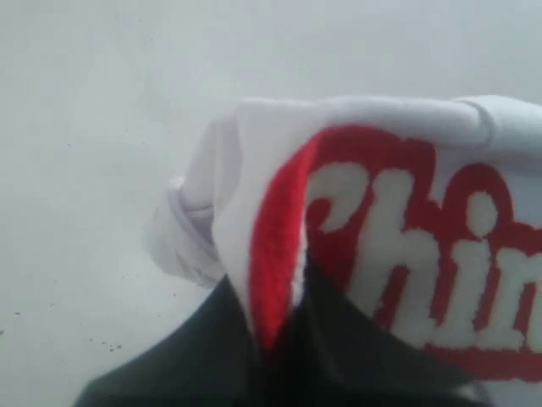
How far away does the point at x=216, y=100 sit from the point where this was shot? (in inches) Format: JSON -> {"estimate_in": 21.5}
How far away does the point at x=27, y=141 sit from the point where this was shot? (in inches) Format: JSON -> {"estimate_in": 18.7}
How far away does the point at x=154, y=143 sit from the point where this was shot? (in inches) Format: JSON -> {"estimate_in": 20.9}
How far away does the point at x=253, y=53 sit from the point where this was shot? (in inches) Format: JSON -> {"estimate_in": 21.1}
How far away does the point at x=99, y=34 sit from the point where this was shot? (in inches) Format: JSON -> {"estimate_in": 19.4}
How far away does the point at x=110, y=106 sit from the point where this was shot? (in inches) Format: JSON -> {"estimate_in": 19.8}
